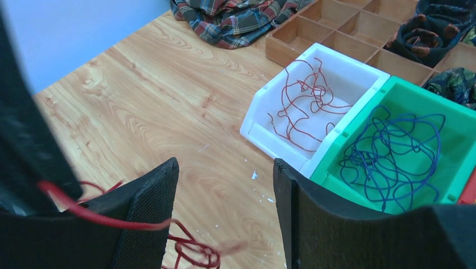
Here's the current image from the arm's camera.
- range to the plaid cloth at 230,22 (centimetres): 51.6
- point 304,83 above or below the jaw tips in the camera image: above
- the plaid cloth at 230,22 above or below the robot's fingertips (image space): above
